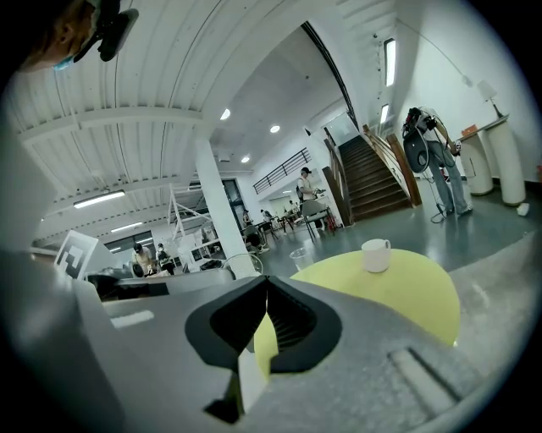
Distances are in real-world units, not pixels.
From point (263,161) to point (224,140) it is 2.7m.
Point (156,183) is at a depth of 2.4m.
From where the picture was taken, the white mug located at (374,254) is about 0.3m away.
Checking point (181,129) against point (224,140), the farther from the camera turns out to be point (224,140).
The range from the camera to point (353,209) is 2.5m.
